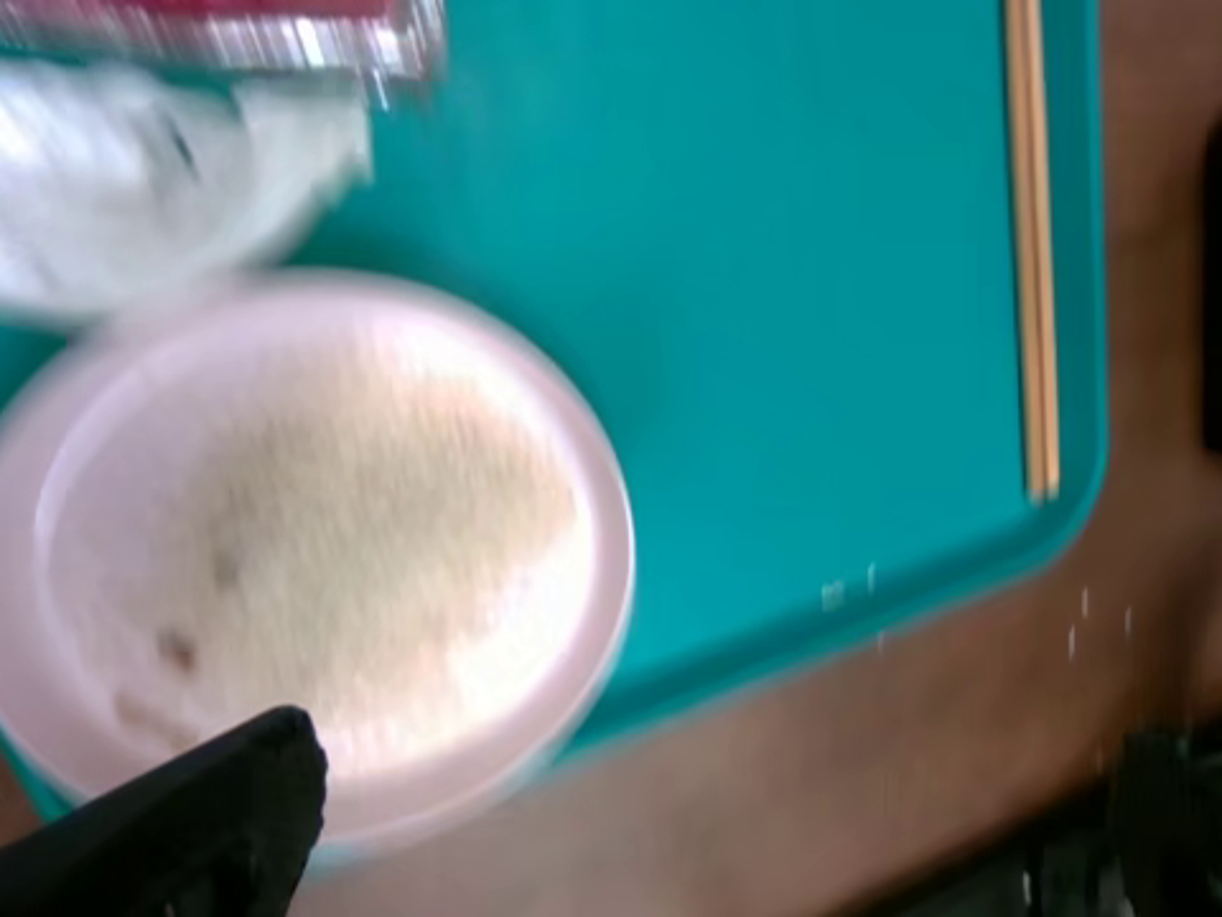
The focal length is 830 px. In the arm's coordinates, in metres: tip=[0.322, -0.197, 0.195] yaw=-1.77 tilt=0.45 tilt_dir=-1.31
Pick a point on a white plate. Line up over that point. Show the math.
White plate: pixel (92, 447)
Going straight down, the gripper lands at: (481, 419)
Offset right in the image ≈ -0.105 m
Offset up in the image ≈ 0.000 m
Image right, in the arm's axes = (cos(yaw), sin(yaw)) = (cos(-1.77), sin(-1.77)) = (-0.198, -0.980)
Image up, in the arm's axes = (-sin(yaw), cos(yaw)) = (0.980, -0.198)
Move = offset right · image right + offset up · image up = -0.105 · (-0.198, -0.980) + 0.000 · (0.980, -0.198) = (0.021, 0.103) m
New position = tip + move = (0.322, -0.197) + (0.021, 0.103) = (0.343, -0.094) m
Length of the move = √(0.021² + 0.103²) = 0.105 m
Lined up before moving (within 0.02 m)? 0.105 ≥ 0.02, so no
